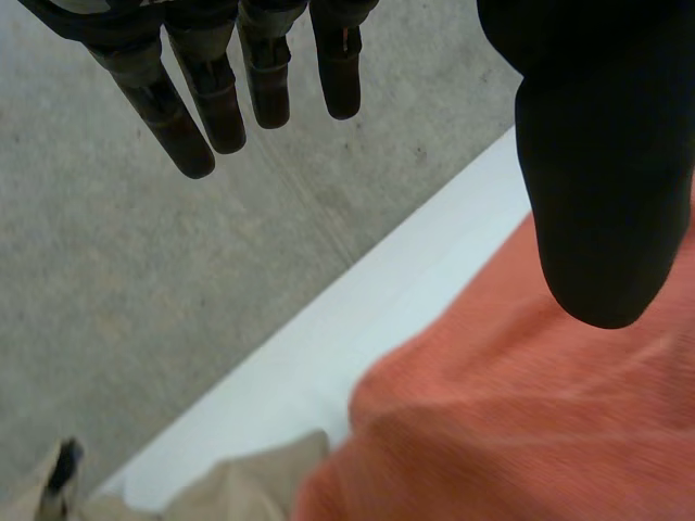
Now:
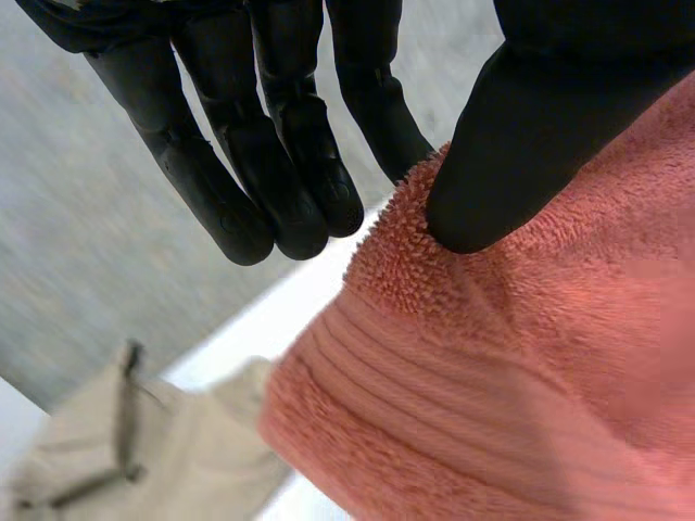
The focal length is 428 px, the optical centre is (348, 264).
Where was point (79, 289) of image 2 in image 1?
[6, 374]
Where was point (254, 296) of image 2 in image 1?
[231, 365]
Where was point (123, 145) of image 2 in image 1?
[63, 195]
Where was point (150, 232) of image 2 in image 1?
[99, 297]
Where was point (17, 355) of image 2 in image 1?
out of view
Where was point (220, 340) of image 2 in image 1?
[191, 424]
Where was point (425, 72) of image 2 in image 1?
[412, 102]
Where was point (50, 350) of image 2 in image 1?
out of view
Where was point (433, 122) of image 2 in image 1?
[425, 156]
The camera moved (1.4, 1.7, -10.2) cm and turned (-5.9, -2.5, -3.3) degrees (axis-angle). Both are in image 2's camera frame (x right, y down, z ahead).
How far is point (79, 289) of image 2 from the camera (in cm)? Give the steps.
In image 1: (6, 374)
Lens distortion: small
Without the rotation = (6, 374) rotated by (5.9, 2.5, 3.3) degrees = (37, 307)
Disparity in x = 37 − 79 = -42 px
Pixels from centre = 37 − 348 = -311 px
Depth = (focal length × move right − pixels from centre × move ahead) / disparity = (428 × 1.4 − (-311) × (-10.2)) / (-42) = (599.2 − 3172.2) / (-42) = -2573 / (-42) = 61.3 cm
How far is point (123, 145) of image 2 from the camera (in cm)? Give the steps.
In image 1: (63, 195)
Lens distortion: small
Without the rotation = (63, 195) rotated by (5.9, 2.5, 3.3) degrees = (88, 136)
Disparity in x = 88 − 123 = -35 px
Pixels from centre = 88 − 348 = -260 px
Depth = (focal length × move right − pixels from centre × move ahead) / disparity = (428 × 1.4 − (-260) × (-10.2)) / (-35) = (599.2 − 2652) / (-35) = -2052.8 / (-35) = 58.7 cm
